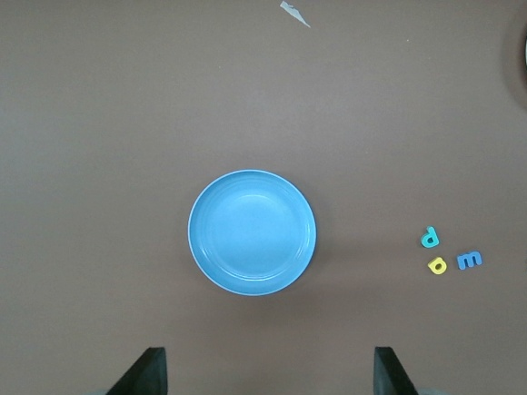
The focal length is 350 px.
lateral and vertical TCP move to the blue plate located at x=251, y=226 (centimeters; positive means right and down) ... [-5.8, -2.0]
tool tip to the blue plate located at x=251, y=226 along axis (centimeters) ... 39.9
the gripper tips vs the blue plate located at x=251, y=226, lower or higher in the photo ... lower
